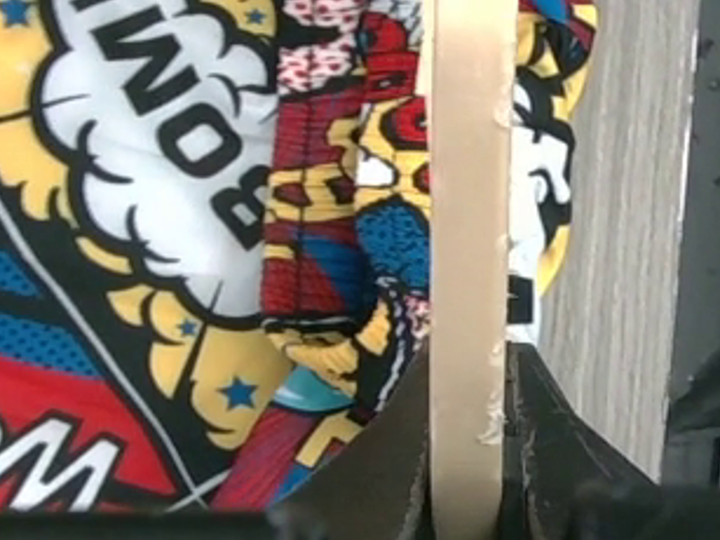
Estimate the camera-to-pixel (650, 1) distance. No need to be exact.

30cm

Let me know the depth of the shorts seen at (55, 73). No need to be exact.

29cm

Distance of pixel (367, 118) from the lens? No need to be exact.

28cm

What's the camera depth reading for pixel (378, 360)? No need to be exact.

23cm

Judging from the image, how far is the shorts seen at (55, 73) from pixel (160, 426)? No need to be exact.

11cm

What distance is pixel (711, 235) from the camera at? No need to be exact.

31cm

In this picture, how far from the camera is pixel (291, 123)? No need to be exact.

30cm

